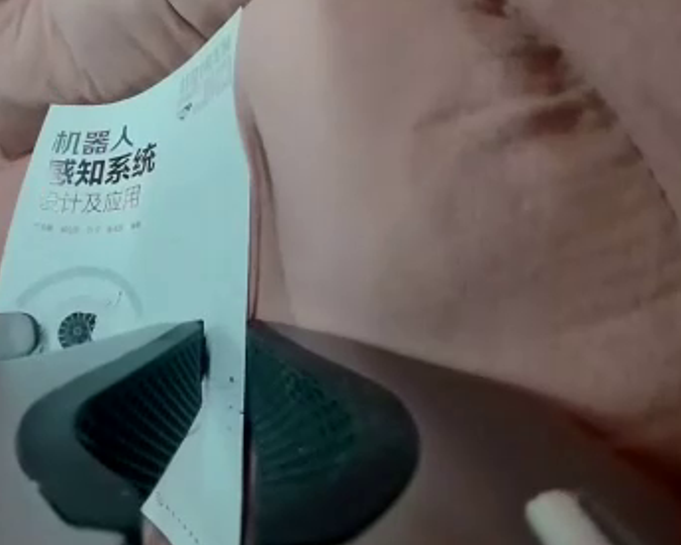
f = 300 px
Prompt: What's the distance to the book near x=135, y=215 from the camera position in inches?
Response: approx. 4.7 in

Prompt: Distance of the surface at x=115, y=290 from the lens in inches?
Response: approx. 4.7 in

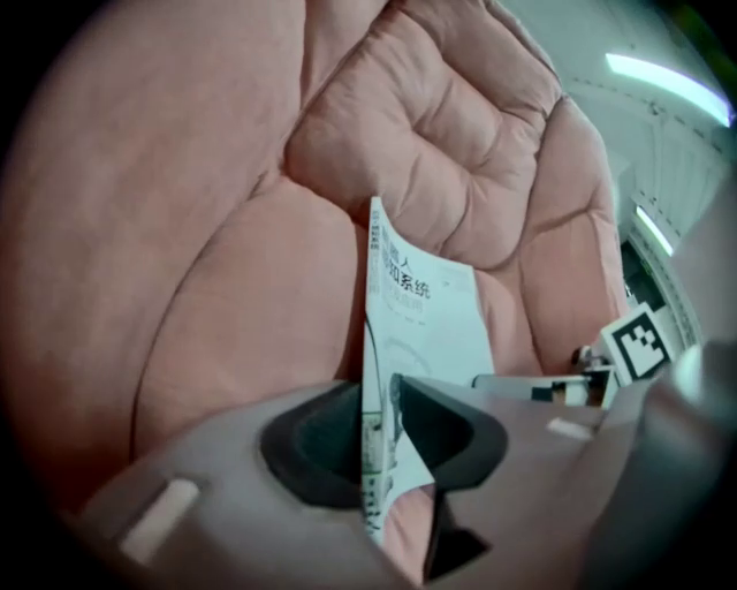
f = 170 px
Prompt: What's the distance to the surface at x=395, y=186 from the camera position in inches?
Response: approx. 6.3 in

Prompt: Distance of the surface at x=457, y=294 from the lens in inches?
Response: approx. 8.2 in

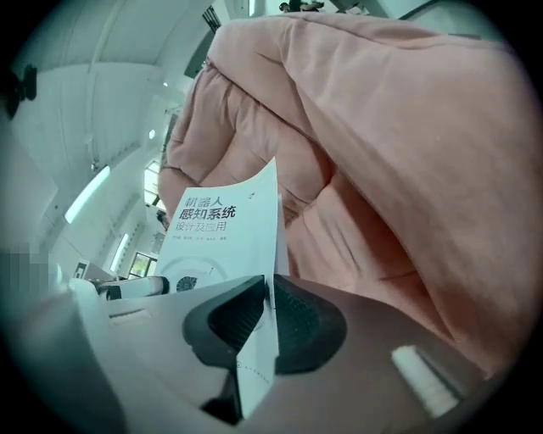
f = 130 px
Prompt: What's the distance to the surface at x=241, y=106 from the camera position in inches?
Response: approx. 10.1 in

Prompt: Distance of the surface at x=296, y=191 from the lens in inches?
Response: approx. 11.8 in

